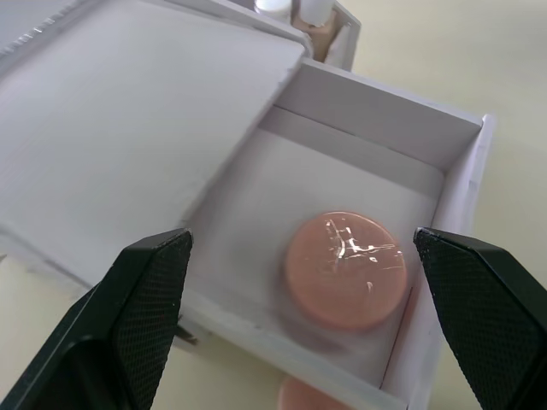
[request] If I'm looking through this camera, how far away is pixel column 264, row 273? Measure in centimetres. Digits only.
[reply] 15.3
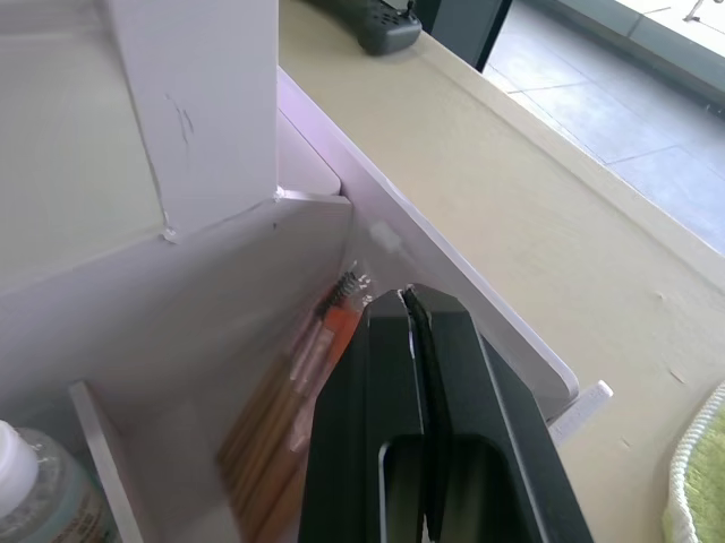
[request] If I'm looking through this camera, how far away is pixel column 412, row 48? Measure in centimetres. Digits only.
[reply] 57.2
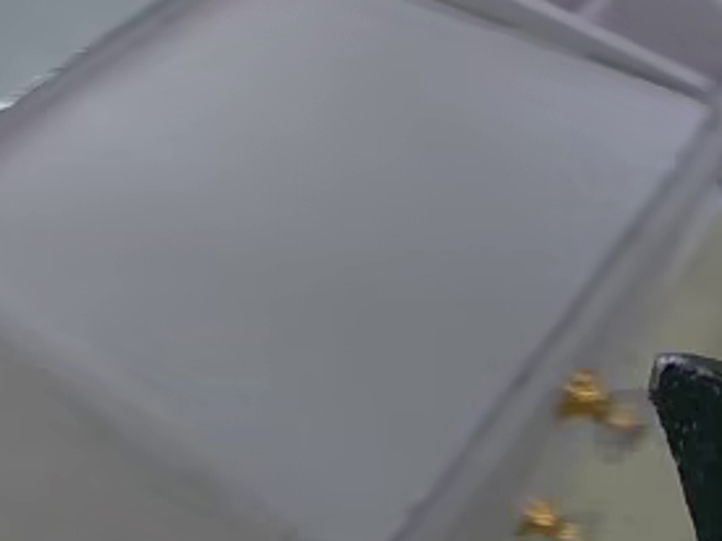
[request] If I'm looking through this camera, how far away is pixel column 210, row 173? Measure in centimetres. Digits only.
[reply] 22.9
